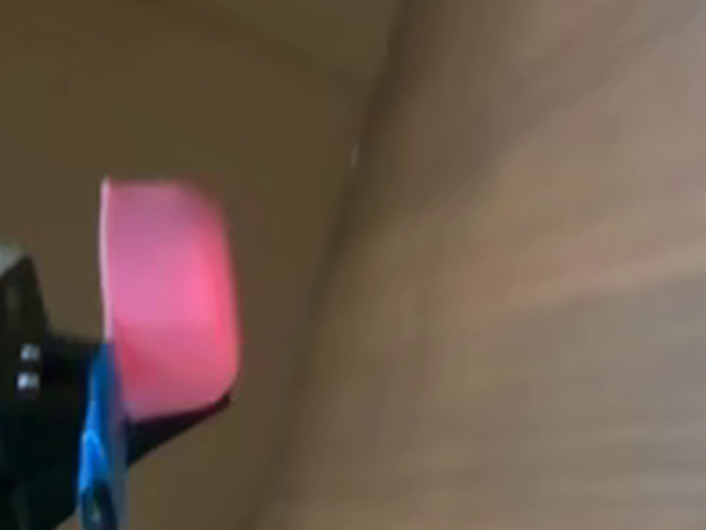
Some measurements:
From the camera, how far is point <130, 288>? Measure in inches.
Somewhere near 13.1 in.
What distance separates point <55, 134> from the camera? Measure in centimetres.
It's about 96.9 cm away.
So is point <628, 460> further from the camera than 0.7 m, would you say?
No
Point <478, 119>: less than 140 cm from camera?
Yes
